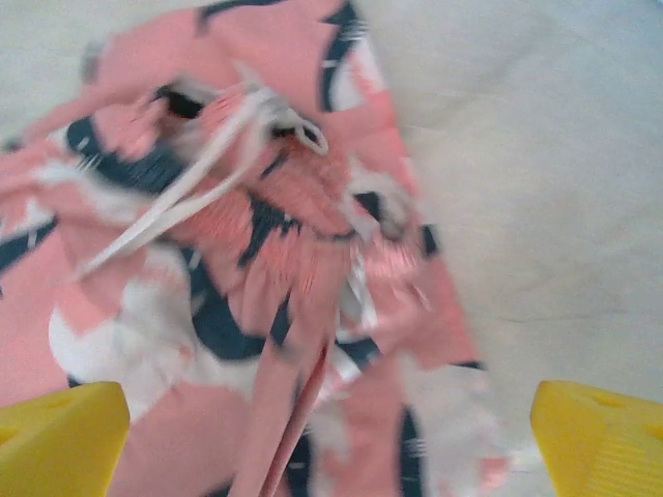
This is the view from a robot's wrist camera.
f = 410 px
- What's the as-the-crow-flies distance from the surface at (176,205) to the surface at (205,75)?
- Roughly 10.6 centimeters
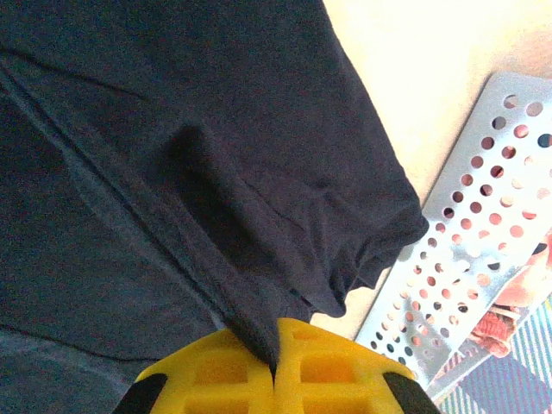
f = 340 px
- What's the as-the-crow-flies distance from the surface at (150,266) to the surface at (98,120)?
- Roughly 7.2 centimeters
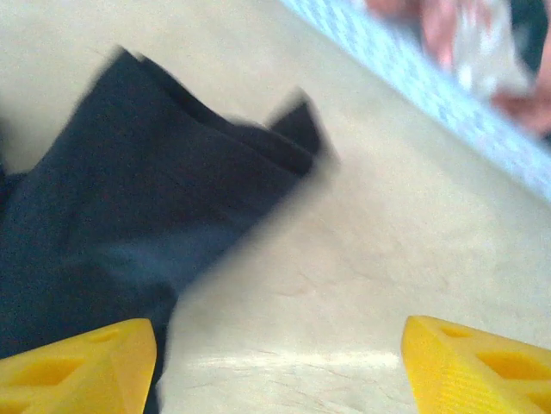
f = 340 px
- What's the as-the-crow-flies distance from the surface at (87,65) to the surface at (15,76)?
- Roughly 7.4 centimeters
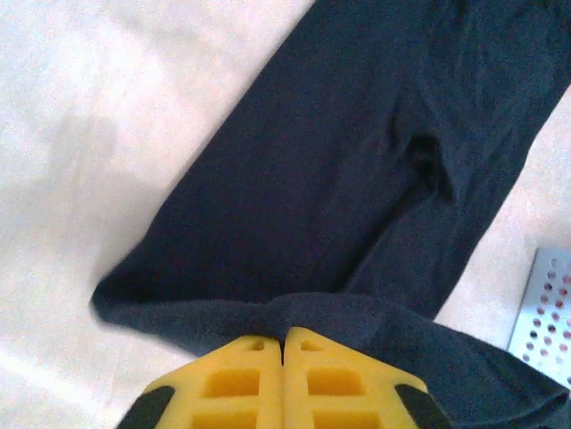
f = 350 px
- What's the as-the-crow-flies distance from the surface at (503,128) to the surface at (137,374)?
- Roughly 37.2 centimeters
